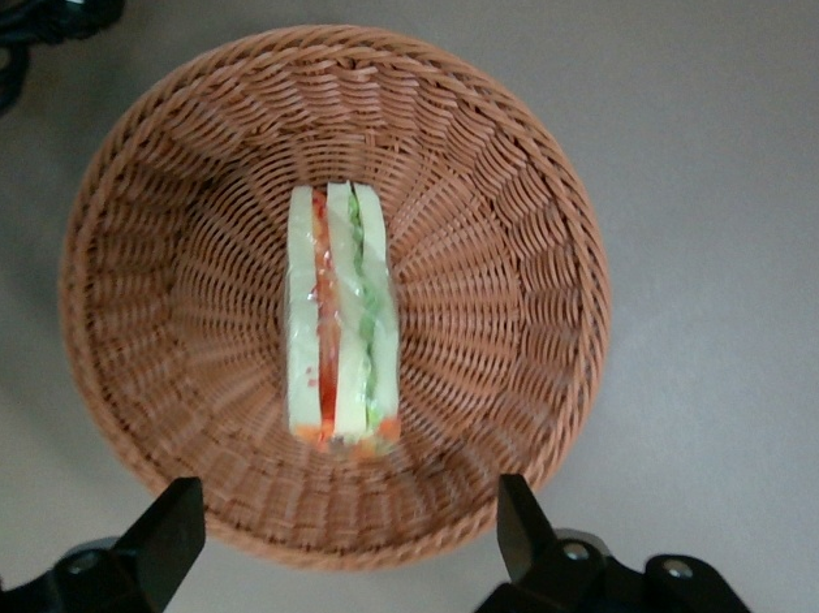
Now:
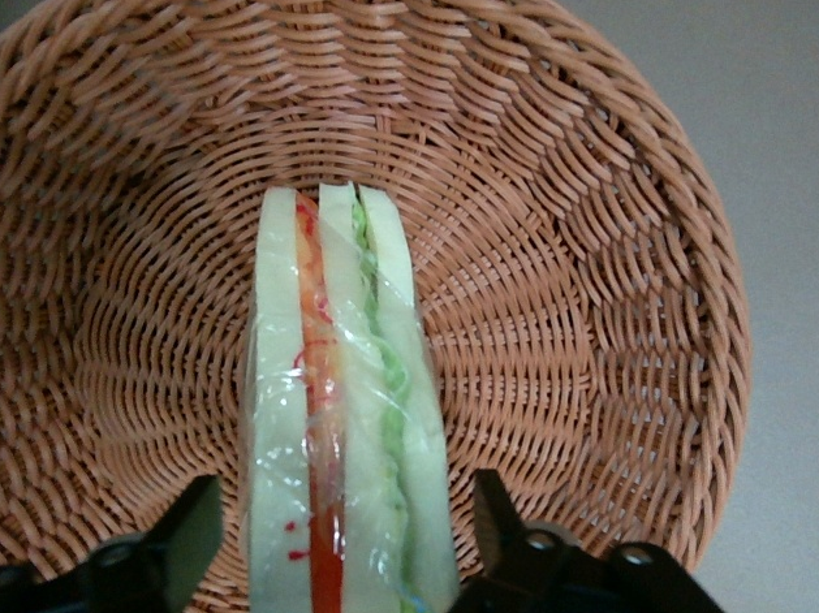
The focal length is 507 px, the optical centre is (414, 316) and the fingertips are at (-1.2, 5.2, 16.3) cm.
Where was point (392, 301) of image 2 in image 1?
[372, 257]
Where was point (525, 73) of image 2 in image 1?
[455, 108]
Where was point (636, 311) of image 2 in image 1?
[542, 263]
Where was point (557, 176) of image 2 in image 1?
[486, 172]
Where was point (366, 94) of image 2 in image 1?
[358, 120]
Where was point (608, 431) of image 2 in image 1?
[531, 347]
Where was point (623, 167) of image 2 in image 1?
[522, 166]
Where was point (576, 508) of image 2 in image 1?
[511, 401]
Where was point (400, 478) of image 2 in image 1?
[369, 351]
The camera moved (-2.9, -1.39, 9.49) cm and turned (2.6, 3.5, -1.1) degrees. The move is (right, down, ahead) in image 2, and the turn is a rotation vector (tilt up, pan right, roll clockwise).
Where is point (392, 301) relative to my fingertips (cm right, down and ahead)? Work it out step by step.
In image 1: (372, 257)
Lens distortion: small
Corrected for the turn = (372, 257) rotated by (-2.6, -3.5, 1.1) degrees = (342, 279)
Parallax in x = 342 − 392 = -50 px
Pixels from centre = 342 − 414 = -72 px
Depth = (focal length × move right − pixels from centre × move ahead) ÷ parallax = (507 × (-2.9) − (-72) × 9.49) ÷ (-50) = (-1470.3 − (-683.28)) ÷ (-50) = -787.02 ÷ (-50) = 15.7 cm
Right of the camera = (x − centre x) × depth ÷ focal length = (392 − 414) × 15.7 ÷ 507 = -0.7 cm
Down from the camera = (y − centre y) × depth ÷ focal length = (301 − 316) × 15.7 ÷ 507 = -0.5 cm
From the fingertips = (right, down, depth) − fingertips = (-0.7, -0.5, 15.7) − (-1.2, 5.2, 16.3) = (0.5, -5.7, -0.6) cm
Would closing now pinch that exact spot? no
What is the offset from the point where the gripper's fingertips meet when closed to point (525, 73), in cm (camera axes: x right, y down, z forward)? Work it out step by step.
In image 1: (455, 108)
Lens distortion: small
Corrected for the turn = (455, 108) rotated by (-2.6, -3.5, 1.1) degrees = (427, 136)
Parallax in x = 427 − 525 = -98 px
Pixels from centre = 427 − 414 = 13 px
Depth = (focal length × move right − pixels from centre × move ahead) ÷ parallax = (507 × (-2.9) − 13 × 9.49) ÷ (-98) = (-1470.3 − 123.37) ÷ (-98) = -1593.67 ÷ (-98) = 16.3 cm
Right of the camera = (x − centre x) × depth ÷ focal length = (525 − 414) × 16.3 ÷ 507 = 3.6 cm
Down from the camera = (y − centre y) × depth ÷ focal length = (73 − 316) × 16.3 ÷ 507 = -7.8 cm
From the fingertips = (right, down, depth) − fingertips = (3.6, -7.8, 16.3) − (-1.2, 5.2, 16.3) = (4.8, -13.0, 0.0) cm
Would closing now pinch that exact spot? no
